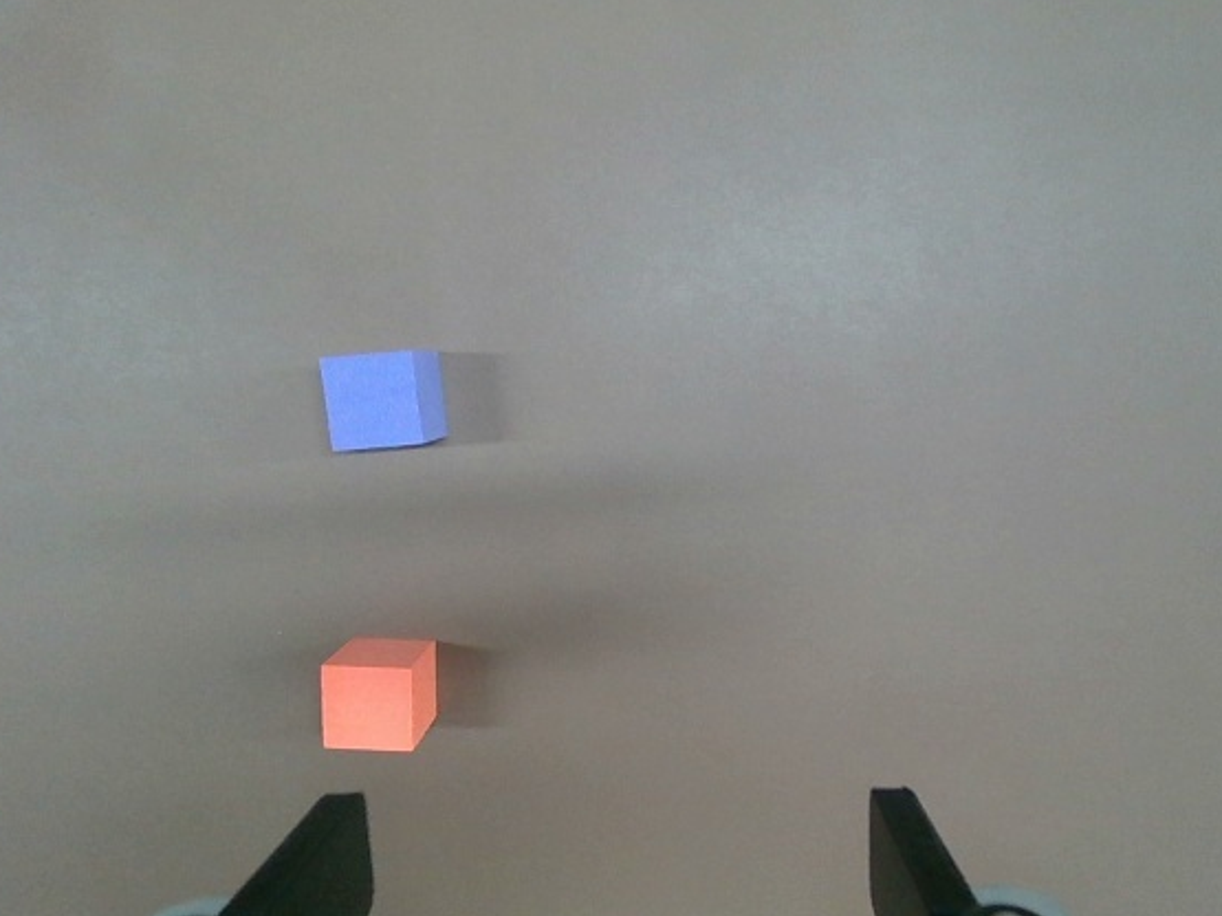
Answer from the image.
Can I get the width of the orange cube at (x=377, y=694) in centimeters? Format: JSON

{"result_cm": 7.7}

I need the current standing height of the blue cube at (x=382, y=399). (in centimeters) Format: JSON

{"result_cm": 6.2}

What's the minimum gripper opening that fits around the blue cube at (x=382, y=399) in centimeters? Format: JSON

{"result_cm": 7.2}

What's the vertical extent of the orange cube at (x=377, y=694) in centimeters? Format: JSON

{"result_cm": 5.8}

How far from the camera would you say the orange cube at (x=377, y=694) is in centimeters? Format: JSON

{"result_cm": 57.3}

